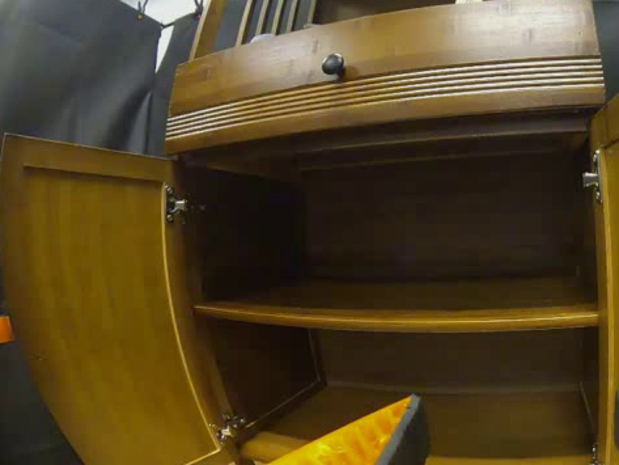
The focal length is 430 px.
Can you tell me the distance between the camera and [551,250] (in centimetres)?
72.5

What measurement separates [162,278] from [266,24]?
600 millimetres

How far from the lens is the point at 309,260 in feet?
3.311

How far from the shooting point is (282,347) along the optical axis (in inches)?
35.20

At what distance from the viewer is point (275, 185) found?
0.911 metres

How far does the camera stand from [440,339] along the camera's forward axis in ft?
2.883

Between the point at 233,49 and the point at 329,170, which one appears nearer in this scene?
the point at 233,49

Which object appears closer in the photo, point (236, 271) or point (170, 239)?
point (170, 239)

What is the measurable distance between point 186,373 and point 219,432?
0.139 meters

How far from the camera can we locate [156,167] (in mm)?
588

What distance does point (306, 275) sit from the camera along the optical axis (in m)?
1.007

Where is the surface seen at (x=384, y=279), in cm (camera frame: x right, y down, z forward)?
(16.1, 11.7, 91.0)

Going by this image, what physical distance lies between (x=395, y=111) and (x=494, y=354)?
2.177ft

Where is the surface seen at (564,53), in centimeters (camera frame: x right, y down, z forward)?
(25.2, -22.0, 34.3)

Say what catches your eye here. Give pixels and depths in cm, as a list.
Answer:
- shoe cabinet (395,245): 89.6 cm

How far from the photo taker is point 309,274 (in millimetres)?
1008

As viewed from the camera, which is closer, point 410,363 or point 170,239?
point 170,239

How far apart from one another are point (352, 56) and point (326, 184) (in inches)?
20.98
